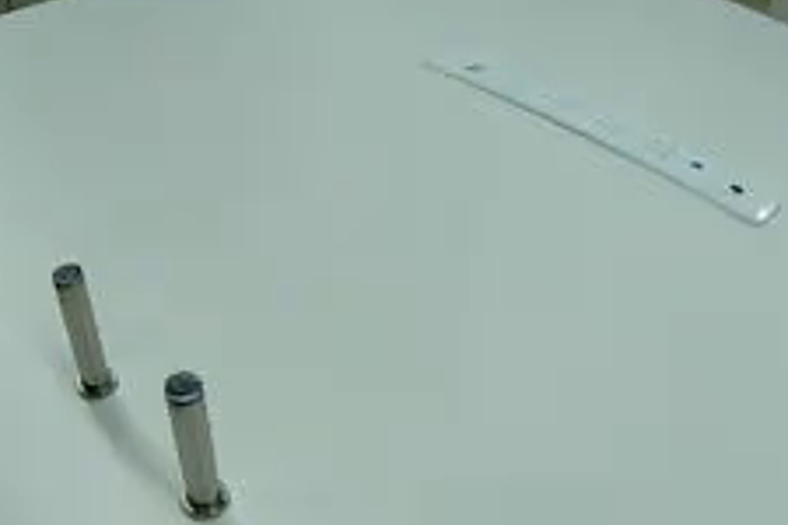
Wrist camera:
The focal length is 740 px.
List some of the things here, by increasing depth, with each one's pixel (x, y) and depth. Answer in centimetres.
silver metal pin: [204, 495]; 24.6 cm
silver metal pin: [96, 379]; 29.2 cm
white plastic strip: [653, 152]; 45.3 cm

